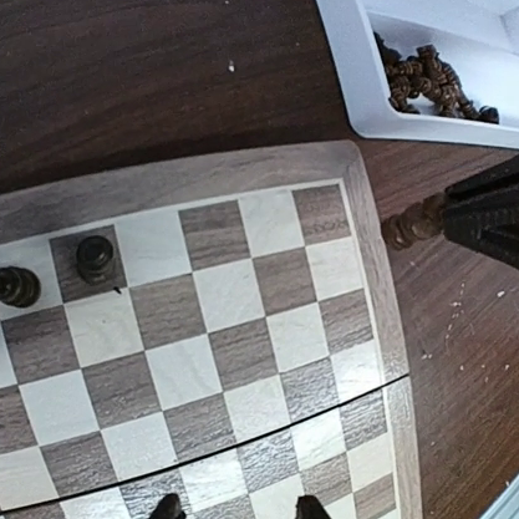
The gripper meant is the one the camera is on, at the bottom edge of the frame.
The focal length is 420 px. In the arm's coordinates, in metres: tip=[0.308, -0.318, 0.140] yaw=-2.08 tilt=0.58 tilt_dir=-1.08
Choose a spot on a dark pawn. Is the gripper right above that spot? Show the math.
Dark pawn: at (96, 250)
Where the gripper would land: (169, 420)
Error right in the image ≈ -0.034 m
Error up in the image ≈ 0.075 m
Image right, in the arm's axes = (cos(yaw), sin(yaw)) = (cos(-2.08), sin(-2.08)) = (-0.487, -0.873)
Image up, in the arm's axes = (-sin(yaw), cos(yaw)) = (0.873, -0.487)
Move = error right · image right + error up · image up = -0.034 · (-0.487, -0.873) + 0.075 · (0.873, -0.487) = (0.082, -0.007) m
New position = tip + move = (0.308, -0.318) + (0.082, -0.007) = (0.390, -0.325) m
Length of the move = √(0.082² + (-0.007)²) = 0.082 m
Lined up (within 0.02 m)? 0.082 ≥ 0.02, so no
